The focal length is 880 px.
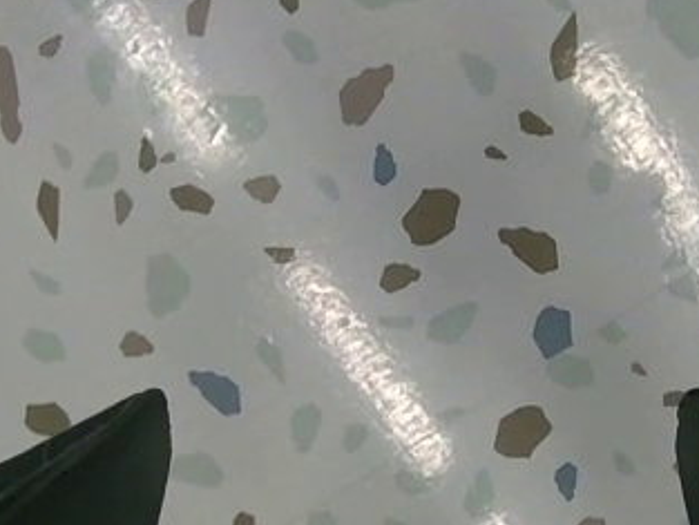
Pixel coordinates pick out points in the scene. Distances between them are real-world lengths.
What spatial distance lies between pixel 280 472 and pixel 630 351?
11.7cm

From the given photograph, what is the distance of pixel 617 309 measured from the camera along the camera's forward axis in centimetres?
25.3

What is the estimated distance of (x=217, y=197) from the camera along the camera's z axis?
274mm

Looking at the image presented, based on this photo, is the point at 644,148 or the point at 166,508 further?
the point at 166,508

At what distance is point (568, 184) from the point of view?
25.1cm

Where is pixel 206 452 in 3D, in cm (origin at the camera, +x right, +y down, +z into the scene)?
(-4.6, 6.2, 28.7)

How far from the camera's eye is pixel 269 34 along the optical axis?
10.41 inches

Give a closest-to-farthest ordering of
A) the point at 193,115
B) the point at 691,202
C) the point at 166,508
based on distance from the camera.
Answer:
the point at 691,202, the point at 193,115, the point at 166,508

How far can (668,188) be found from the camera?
245mm

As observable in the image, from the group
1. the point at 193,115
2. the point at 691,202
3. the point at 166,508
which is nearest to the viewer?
the point at 691,202

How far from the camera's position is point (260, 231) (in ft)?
0.895

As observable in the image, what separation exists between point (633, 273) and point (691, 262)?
0.055 feet

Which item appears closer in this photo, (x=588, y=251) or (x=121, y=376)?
(x=588, y=251)

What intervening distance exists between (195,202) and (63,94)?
0.052m

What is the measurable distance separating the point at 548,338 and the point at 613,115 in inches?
2.66

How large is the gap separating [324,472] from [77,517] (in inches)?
6.78

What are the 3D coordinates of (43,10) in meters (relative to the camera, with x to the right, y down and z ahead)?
(-0.092, -0.076, 0.278)

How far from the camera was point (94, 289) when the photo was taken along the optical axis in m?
0.287

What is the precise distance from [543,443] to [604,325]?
41 millimetres

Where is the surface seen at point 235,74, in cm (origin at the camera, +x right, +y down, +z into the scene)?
(-3.3, -5.5, 26.8)

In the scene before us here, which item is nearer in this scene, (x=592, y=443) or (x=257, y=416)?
(x=592, y=443)

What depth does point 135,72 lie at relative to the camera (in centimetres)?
27.5

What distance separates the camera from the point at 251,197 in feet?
0.892
